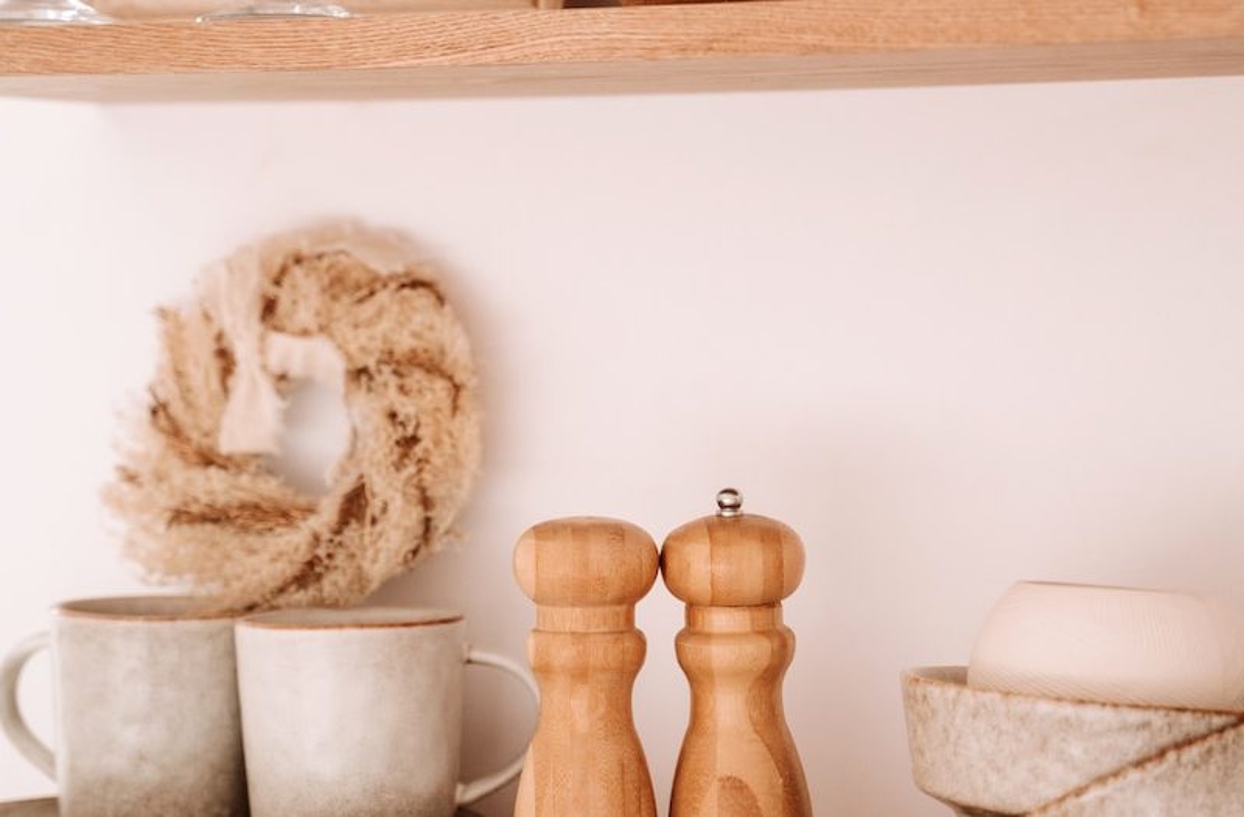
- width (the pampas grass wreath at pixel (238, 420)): 17.3 cm.
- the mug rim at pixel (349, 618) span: 9.4 cm.
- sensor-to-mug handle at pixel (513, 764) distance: 99.1 cm.
